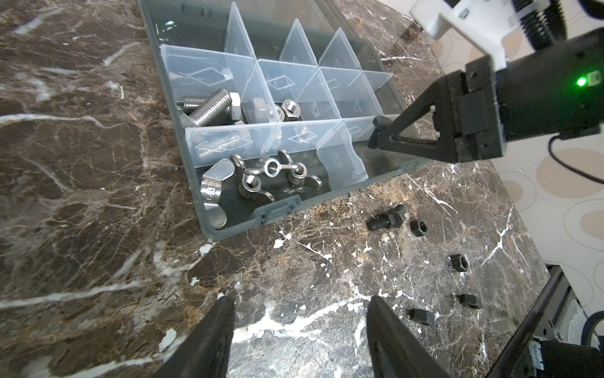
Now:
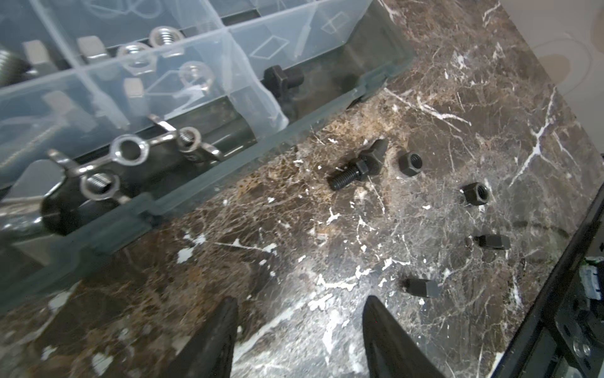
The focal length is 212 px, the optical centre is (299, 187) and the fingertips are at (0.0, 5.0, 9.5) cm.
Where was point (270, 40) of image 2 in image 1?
[354, 127]
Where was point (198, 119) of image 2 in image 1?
[296, 158]
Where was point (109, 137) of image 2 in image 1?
[256, 155]
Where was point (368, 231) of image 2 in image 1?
[388, 266]
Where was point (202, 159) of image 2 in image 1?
[301, 184]
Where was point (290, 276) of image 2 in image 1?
[338, 280]
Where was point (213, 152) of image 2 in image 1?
[318, 182]
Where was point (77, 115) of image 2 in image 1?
[247, 140]
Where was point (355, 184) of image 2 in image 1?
[382, 230]
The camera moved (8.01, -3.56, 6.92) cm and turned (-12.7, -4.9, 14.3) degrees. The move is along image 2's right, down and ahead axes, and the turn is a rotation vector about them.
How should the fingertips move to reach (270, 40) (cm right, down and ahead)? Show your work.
Same point in image 1: (354, 127)
Lens distortion: small
Without the rotation = (354, 127) rotated by (12.7, 4.9, -14.3) degrees = (355, 54)
Parallax in x = 355 - 270 = 85 px
Pixels from centre = 355 - 299 = 56 px
Depth = (focal length * move right - pixels from centre * move ahead) / parallax = (212 * 8.01 - 56 * 6.92) / 85 = (1698.12 - 387.52) / 85 = 1310.6 / 85 = 15.4 cm
Right of the camera ~ -2.1 cm
Down from the camera ~ -10.0 cm
Offset = (right, down, depth) - fingertips = (-2.1, -10.0, 15.4) - (0.0, 5.0, 9.5) = (-2.1, -15.0, 5.9) cm
Would closing now pinch that exact spot? no
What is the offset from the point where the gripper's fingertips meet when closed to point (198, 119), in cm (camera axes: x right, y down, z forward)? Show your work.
Same point in image 1: (296, 158)
Lens distortion: small
Without the rotation = (296, 158) rotated by (12.7, 4.9, -14.3) degrees = (301, 108)
Parallax in x = 301 - 198 = 103 px
Pixels from centre = 301 - 299 = 2 px
Depth = (focal length * move right - pixels from centre * move ahead) / parallax = (212 * 8.01 - 2 * 6.92) / 103 = (1698.12 - 13.84) / 103 = 1684.28 / 103 = 16.4 cm
Right of the camera ~ -7.8 cm
Down from the camera ~ -4.9 cm
Offset = (right, down, depth) - fingertips = (-7.8, -4.9, 16.4) - (0.0, 5.0, 9.5) = (-7.8, -9.9, 6.9) cm
Would closing now pinch that exact spot? no
